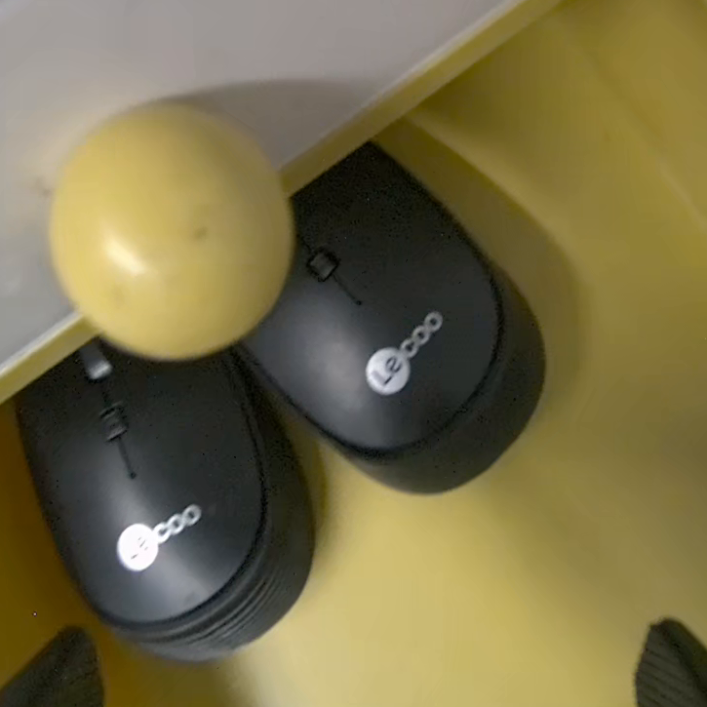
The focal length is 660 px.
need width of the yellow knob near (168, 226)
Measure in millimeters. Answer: 27 mm.
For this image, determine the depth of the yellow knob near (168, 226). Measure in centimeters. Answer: 6.9 cm.
